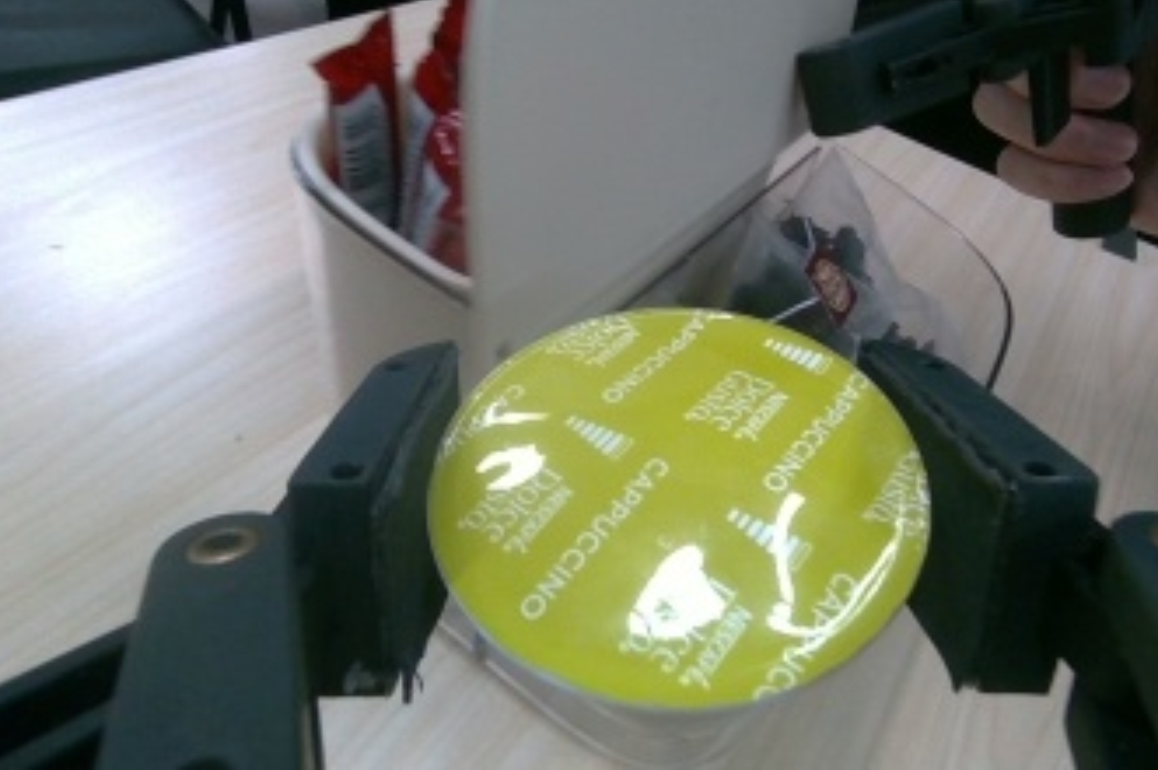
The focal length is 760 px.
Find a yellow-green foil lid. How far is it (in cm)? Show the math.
Pixel: (680, 498)
Edges: (432, 509), (925, 509)
Apparent span = 925 - 432 = 493 px
True span ≈ 4.9 cm
Depth = focal length × true span / apparent span = 760 × 4.9 / 493 = 7.6 cm
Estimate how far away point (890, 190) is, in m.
0.238
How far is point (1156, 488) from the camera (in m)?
0.330
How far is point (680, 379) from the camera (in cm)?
8.3
